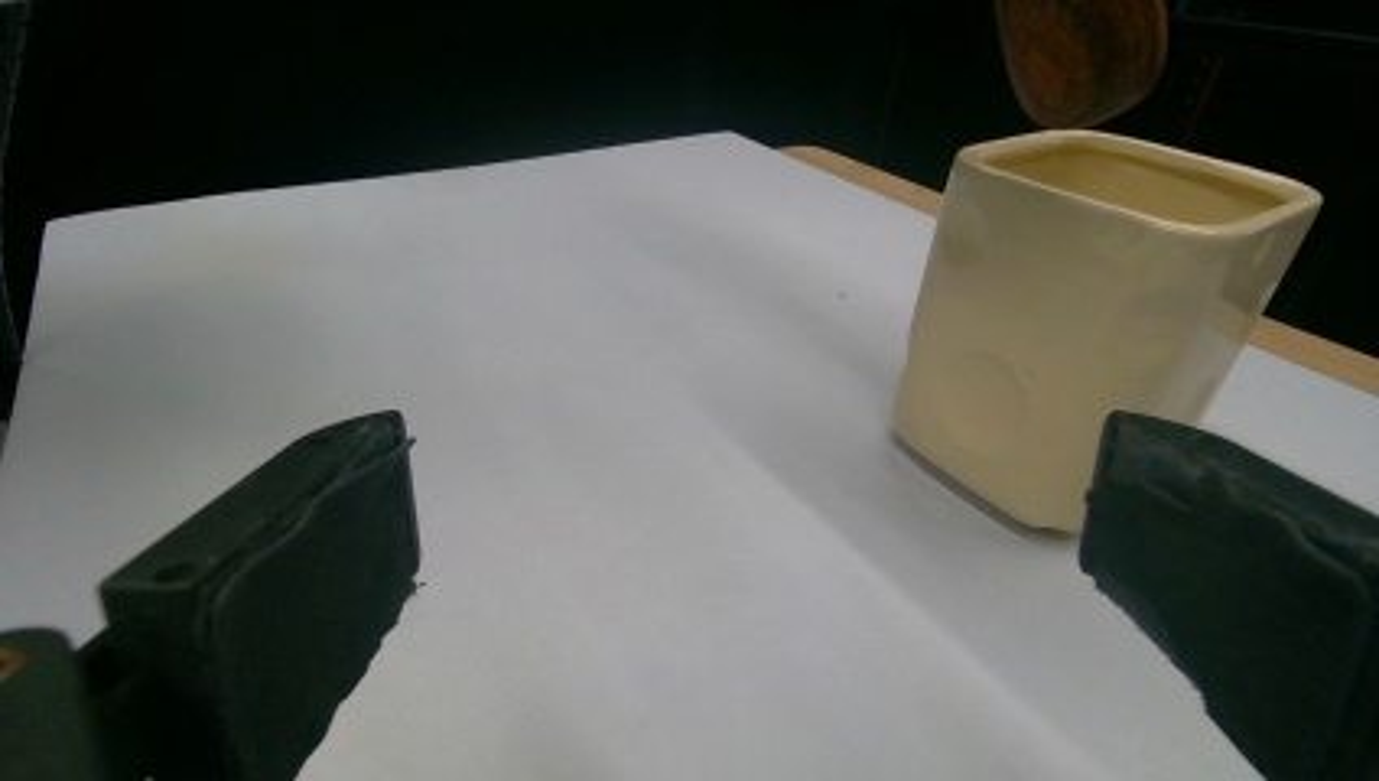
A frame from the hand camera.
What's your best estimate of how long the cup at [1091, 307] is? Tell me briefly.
13.3 cm.

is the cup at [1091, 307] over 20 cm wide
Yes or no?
no

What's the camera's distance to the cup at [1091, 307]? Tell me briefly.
That's 18.5 cm.

